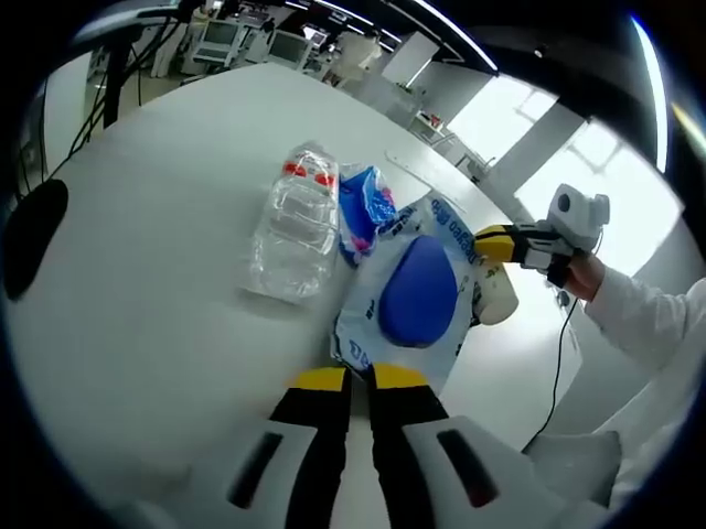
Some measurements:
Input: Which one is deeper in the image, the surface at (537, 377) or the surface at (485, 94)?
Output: the surface at (485, 94)
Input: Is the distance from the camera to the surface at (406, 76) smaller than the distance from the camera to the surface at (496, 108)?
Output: no
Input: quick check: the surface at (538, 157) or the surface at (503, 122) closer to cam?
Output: the surface at (538, 157)
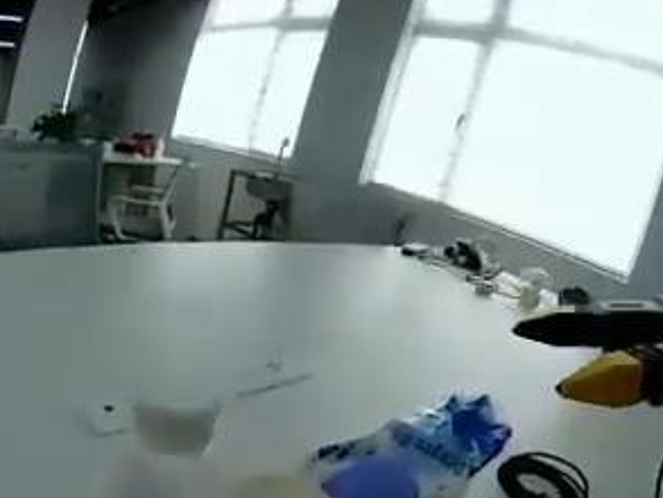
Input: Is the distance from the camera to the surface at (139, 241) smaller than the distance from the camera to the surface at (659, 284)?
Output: no
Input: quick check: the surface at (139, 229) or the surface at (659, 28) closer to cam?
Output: the surface at (659, 28)
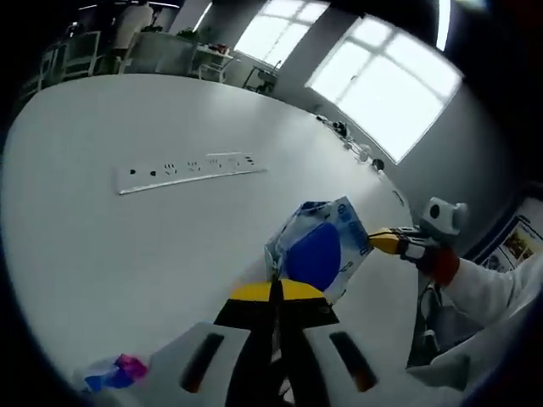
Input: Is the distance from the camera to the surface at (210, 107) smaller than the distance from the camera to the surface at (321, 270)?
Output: no
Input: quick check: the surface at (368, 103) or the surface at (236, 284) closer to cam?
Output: the surface at (236, 284)
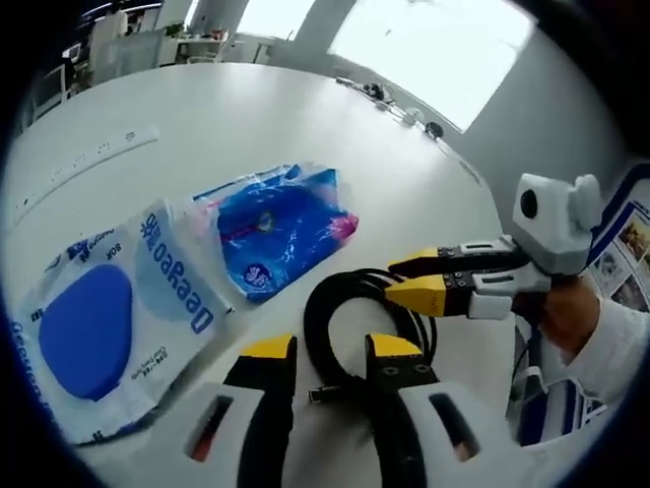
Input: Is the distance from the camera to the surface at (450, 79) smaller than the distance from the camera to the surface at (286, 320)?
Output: no
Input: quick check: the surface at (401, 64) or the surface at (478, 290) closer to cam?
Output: the surface at (478, 290)
